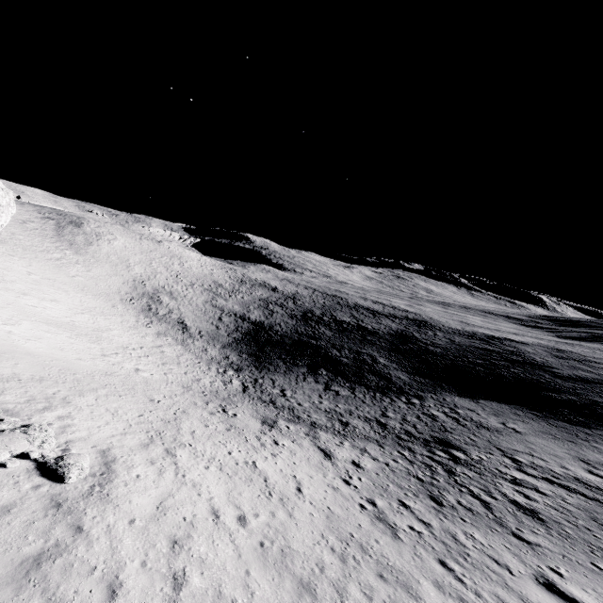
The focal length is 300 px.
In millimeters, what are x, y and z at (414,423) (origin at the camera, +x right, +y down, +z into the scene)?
(10579, 11464, 28328)

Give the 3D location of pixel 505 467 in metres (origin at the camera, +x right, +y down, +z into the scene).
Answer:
(14.00, 11.41, 20.69)

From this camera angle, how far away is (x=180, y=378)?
1257 inches

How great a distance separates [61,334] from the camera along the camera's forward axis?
2762cm

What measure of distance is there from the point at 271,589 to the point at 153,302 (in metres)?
53.7

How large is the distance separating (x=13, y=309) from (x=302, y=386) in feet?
95.4

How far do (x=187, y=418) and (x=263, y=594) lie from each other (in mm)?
14923

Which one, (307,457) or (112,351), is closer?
(307,457)

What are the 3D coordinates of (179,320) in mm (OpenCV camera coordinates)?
(-21360, 3381, 52781)

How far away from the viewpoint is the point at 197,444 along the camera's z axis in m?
17.0

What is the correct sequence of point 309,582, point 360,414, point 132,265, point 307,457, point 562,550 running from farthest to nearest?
point 132,265 > point 360,414 > point 307,457 > point 562,550 > point 309,582

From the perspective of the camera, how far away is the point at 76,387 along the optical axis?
19391 mm

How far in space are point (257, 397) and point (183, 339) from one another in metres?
21.4

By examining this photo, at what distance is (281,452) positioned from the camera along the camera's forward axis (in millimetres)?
18734

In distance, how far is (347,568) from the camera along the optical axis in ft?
32.0

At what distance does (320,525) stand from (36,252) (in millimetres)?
58610

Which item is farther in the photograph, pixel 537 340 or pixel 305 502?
pixel 537 340

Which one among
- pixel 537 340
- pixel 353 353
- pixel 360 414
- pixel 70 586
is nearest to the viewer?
pixel 70 586

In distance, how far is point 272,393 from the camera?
33.6 metres

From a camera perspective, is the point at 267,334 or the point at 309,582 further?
the point at 267,334

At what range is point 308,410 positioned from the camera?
29422 millimetres

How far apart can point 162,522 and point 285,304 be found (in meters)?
67.0

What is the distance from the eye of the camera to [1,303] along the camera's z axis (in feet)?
85.0
